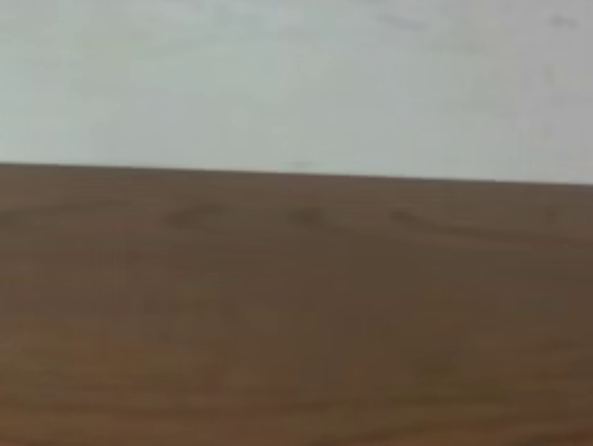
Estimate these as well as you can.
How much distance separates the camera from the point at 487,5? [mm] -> 594 mm
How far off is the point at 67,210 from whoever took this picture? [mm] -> 524 mm
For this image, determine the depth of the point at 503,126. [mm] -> 639 mm
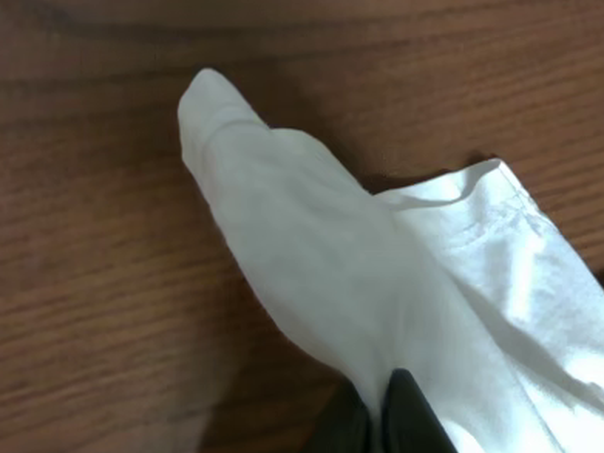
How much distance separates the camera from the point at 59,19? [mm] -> 201 mm
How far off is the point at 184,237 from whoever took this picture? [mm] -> 198 mm
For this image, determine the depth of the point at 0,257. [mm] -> 195 mm
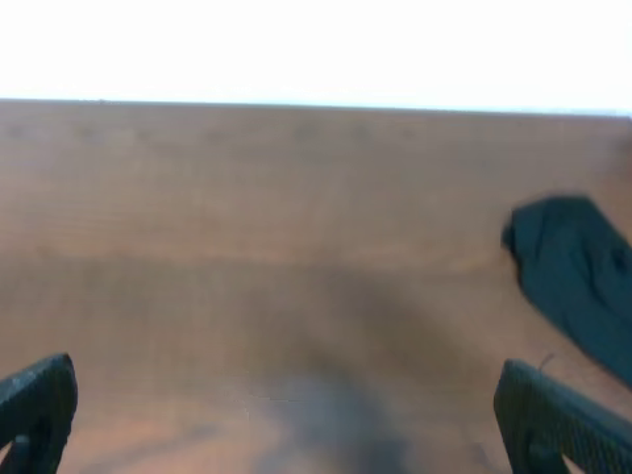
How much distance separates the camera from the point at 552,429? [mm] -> 80 mm
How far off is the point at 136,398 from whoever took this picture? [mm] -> 357 mm
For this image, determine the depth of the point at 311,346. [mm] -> 404 mm
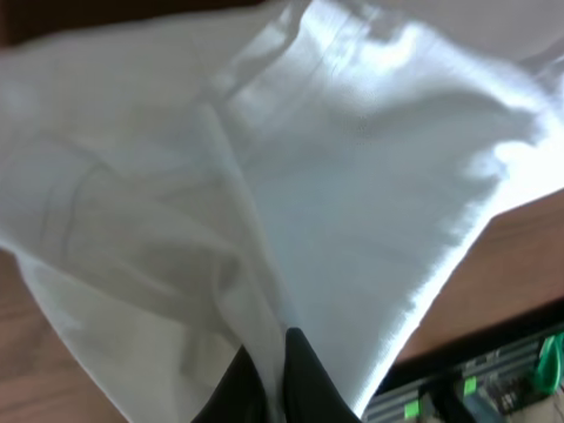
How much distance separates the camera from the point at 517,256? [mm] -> 334 mm
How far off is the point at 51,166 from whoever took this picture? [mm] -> 178 mm
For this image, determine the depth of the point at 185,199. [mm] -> 200 mm
